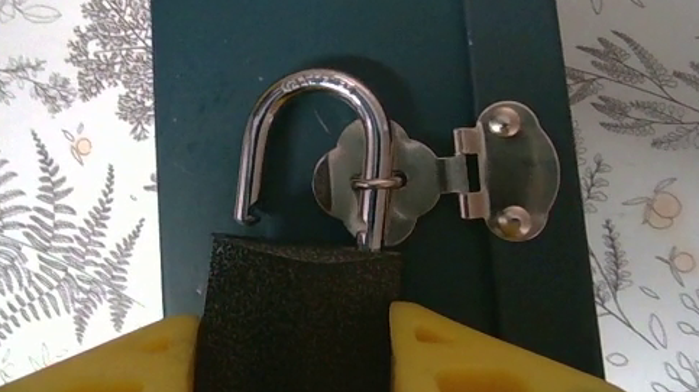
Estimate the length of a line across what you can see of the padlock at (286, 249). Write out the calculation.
Actual size ≈ 3.0 cm
Endpoints: (214, 241), (400, 262)
Apparent size = √((400 − 214)² + (262 − 241)²) = 187 px
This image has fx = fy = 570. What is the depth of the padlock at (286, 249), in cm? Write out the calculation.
Distance from the camera = focal length × actual size ÷ apparent size = 570 × 3.0 ÷ 187 = 9.1 cm
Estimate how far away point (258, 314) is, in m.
0.088
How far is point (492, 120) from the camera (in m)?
0.097
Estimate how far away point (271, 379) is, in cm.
8.6
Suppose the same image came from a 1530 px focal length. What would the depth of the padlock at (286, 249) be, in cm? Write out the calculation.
Distance from the camera = focal length × actual size ÷ apparent size = 1530 × 3.0 ÷ 187 = 24.5 cm
